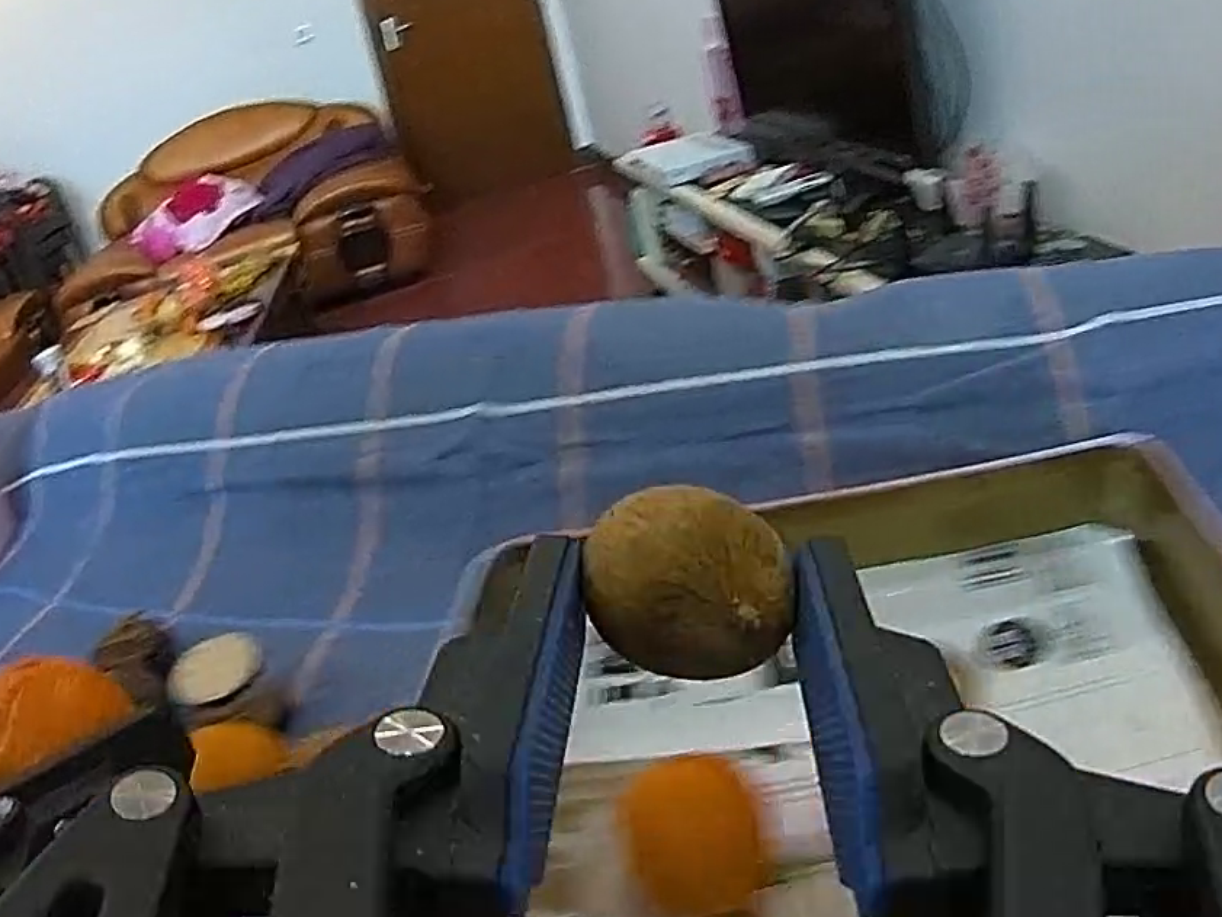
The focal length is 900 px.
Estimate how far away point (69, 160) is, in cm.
352.5
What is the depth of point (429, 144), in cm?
421.5
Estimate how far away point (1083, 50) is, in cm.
123.0
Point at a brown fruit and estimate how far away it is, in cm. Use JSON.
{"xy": [682, 573], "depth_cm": 11.1}
